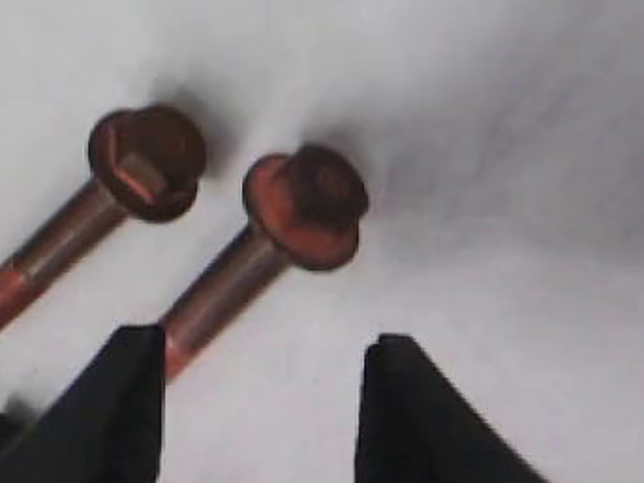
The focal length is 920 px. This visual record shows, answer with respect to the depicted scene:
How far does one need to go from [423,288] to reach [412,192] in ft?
0.06

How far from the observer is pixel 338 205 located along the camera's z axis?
143 millimetres

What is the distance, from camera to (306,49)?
0.15 metres

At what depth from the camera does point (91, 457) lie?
9.3 centimetres

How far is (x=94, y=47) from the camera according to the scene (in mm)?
164

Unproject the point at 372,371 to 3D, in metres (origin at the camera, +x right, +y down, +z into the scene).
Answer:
(0.006, 0.017, 0.122)

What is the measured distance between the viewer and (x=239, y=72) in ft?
0.50

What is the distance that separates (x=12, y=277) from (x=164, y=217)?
4.8cm

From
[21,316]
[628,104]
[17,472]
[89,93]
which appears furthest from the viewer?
[21,316]

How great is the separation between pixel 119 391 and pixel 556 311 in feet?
0.23

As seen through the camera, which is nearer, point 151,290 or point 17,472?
point 17,472

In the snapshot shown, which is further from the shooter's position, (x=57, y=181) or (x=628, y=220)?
(x=57, y=181)

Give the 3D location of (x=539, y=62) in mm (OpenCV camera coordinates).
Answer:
(31, -26, 133)

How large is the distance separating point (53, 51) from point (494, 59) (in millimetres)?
83

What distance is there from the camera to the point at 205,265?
0.17m

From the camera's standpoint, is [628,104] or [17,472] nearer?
[17,472]

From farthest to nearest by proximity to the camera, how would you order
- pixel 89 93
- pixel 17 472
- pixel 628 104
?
pixel 89 93, pixel 628 104, pixel 17 472

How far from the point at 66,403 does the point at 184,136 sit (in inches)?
2.44

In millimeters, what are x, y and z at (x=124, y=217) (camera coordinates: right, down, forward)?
(-36, -4, 167)

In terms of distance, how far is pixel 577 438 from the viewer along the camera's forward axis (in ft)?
0.50

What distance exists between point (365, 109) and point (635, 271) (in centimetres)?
4.6

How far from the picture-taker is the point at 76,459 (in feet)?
0.31

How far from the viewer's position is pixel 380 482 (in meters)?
0.12
